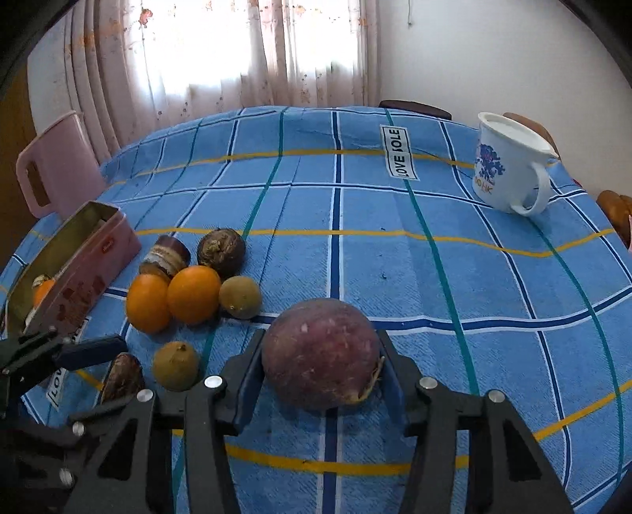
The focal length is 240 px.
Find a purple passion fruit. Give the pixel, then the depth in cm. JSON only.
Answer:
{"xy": [320, 352], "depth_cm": 8.3}

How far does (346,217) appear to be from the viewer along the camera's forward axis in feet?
0.66

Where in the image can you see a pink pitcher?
(55, 165)

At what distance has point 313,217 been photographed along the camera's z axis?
0.671ft

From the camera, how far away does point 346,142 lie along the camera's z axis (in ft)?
0.93

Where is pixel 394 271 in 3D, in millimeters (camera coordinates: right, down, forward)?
(51, -1, 158)

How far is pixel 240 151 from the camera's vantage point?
304 mm

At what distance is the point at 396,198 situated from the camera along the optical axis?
8.78 inches

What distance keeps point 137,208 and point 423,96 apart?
2.43 metres

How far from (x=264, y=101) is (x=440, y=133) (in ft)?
4.02

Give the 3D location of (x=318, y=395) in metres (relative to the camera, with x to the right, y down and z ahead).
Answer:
(0.000, 0.046, 0.082)

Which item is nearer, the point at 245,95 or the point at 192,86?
the point at 192,86

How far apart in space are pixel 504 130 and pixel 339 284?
247 mm

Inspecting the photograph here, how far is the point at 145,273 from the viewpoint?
0.14 metres

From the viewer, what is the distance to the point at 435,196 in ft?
0.75

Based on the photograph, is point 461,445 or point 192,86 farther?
point 192,86

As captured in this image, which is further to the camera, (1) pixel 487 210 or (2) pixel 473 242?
(1) pixel 487 210

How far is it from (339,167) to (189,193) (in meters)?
0.19

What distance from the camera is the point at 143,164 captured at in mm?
333
